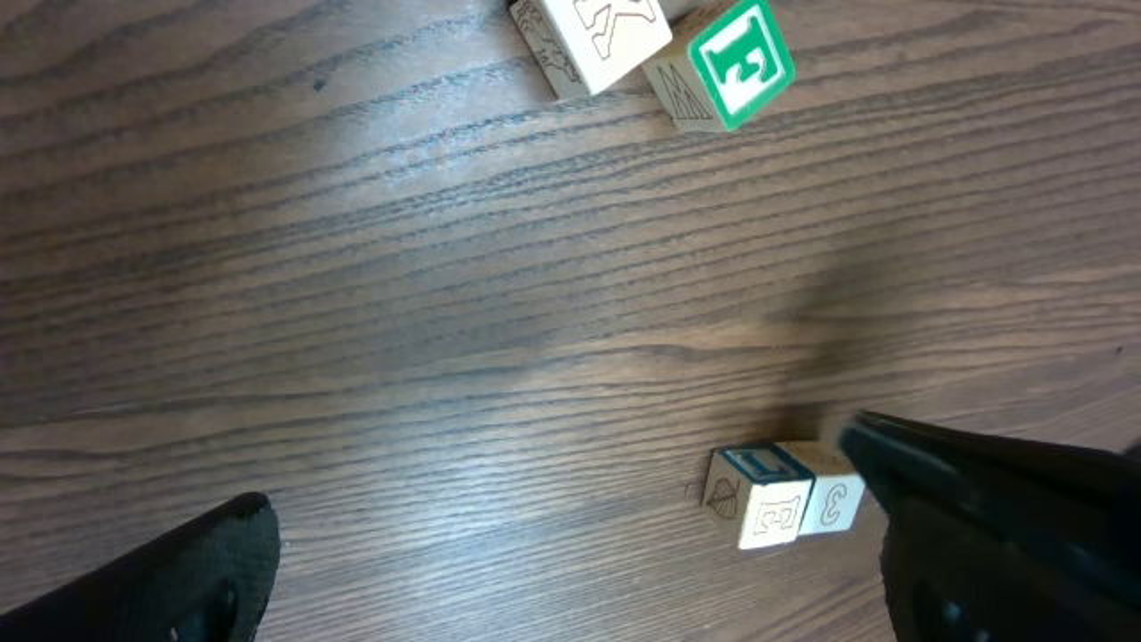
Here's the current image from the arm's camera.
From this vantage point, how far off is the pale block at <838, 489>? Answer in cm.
24.4 cm from the camera.
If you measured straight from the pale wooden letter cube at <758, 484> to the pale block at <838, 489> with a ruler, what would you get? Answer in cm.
4.3 cm or so.
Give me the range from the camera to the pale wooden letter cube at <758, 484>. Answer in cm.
The camera is 22.8 cm from the pale wooden letter cube at <758, 484>.
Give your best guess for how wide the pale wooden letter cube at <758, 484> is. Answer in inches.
Somewhere near 1.8 in.
